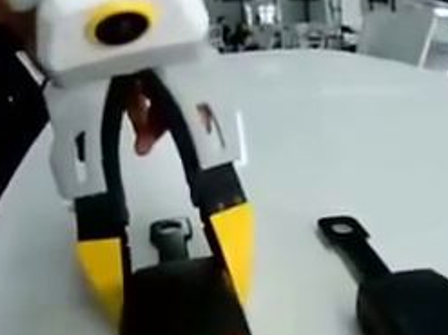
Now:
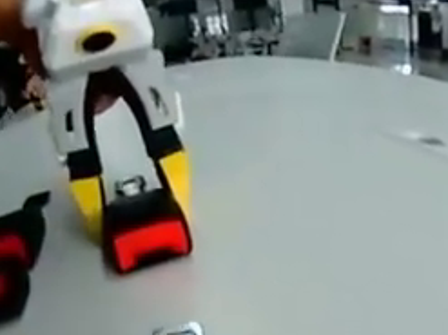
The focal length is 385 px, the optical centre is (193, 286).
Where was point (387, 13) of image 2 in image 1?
[441, 17]
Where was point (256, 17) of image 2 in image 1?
[311, 9]
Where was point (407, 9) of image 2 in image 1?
out of view
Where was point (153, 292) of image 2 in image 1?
out of view
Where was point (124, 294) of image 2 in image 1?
out of view
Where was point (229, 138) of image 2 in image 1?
[403, 163]
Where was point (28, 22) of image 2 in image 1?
moved
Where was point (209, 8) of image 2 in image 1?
out of view
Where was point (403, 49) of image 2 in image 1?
out of view
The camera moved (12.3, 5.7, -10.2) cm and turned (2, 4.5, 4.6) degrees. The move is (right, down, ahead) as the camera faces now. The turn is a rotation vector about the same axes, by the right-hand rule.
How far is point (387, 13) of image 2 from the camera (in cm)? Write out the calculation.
Same point in image 1: (441, 17)
Lens distortion: too large to triangulate
Depth ≈ 435.8 cm
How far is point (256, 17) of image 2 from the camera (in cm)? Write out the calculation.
Same point in image 1: (311, 9)
Lens distortion: too large to triangulate
Depth ≈ 524.6 cm
